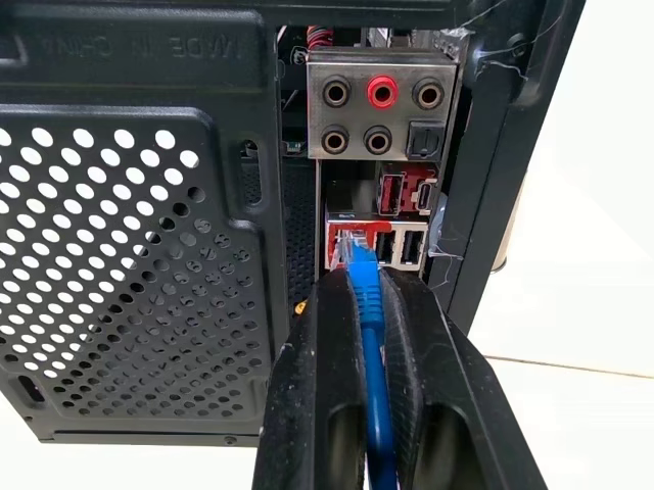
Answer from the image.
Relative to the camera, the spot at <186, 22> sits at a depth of 9.2 cm.
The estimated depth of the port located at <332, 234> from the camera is 13.2 cm.
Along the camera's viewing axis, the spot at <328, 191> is 13.2 cm out.
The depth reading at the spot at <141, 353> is 16.2 cm.
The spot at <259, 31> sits 9.5 cm from the camera.
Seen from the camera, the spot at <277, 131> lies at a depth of 11.3 cm.
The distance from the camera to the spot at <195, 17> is 9.2 cm.
